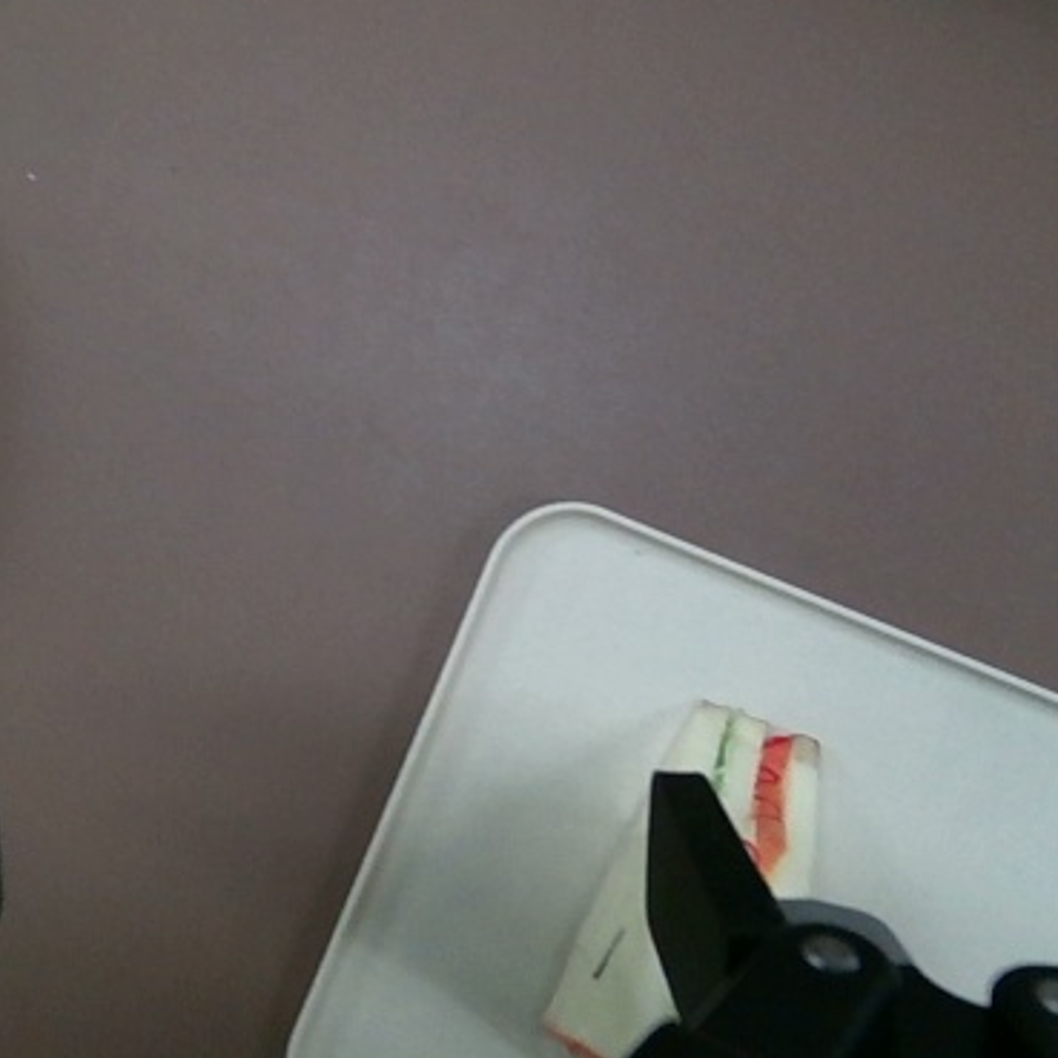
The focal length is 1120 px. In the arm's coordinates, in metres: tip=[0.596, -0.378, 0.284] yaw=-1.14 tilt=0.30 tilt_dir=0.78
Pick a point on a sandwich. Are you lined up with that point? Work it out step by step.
Sandwich: at (752, 775)
Where the gripper would land: (454, 642)
Offset right in the picture: about 0.110 m
Offset up in the picture: about -0.048 m
Picture right, in the arm's axes = (cos(yaw), sin(yaw)) = (cos(-1.14), sin(-1.14)) = (0.418, -0.909)
Picture up, in the arm's axes = (-sin(yaw), cos(yaw)) = (0.909, 0.418)
Move = offset right * picture right + offset up * picture up = 0.110 * (0.418, -0.909) + (-0.048) * (0.909, 0.418) = (0.002, -0.120) m
Goal = tip + move = (0.596, -0.378) + (0.002, -0.120) = (0.598, -0.498) m
Distance to move = sqrt(0.002^2 + (-0.120)^2) = 0.120 m
Lined up (within 0.02 m)? 0.120 >= 0.02, so no
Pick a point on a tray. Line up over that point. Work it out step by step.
Tray: at (1039, 818)
Where the gripper would land: (454, 642)
Offset right in the picture: about 0.217 m
Offset up in the picture: about -0.067 m
Picture right, in the arm's axes = (cos(yaw), sin(yaw)) = (cos(-1.14), sin(-1.14)) = (0.418, -0.909)
Picture up, in the arm's axes = (-sin(yaw), cos(yaw)) = (0.909, 0.418)
Move = offset right * picture right + offset up * picture up = 0.217 * (0.418, -0.909) + (-0.067) * (0.909, 0.418) = (0.030, -0.225) m
Goal = tip + move = (0.596, -0.378) + (0.030, -0.225) = (0.626, -0.603) m
Distance to move = sqrt(0.030^2 + (-0.225)^2) = 0.227 m
Lined up already (within 0.02 m)? 0.227 >= 0.02, so no
